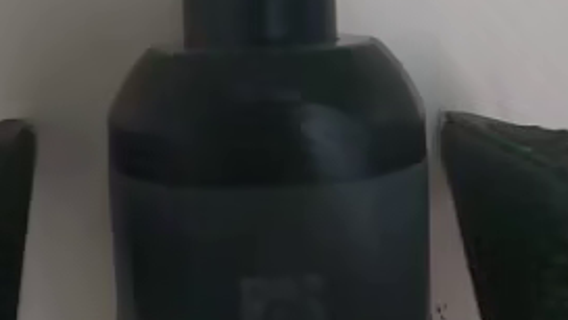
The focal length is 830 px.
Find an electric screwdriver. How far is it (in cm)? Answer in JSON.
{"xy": [268, 258], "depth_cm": 7.8}
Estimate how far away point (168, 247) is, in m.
0.081
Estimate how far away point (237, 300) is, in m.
0.079
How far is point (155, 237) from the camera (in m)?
0.081
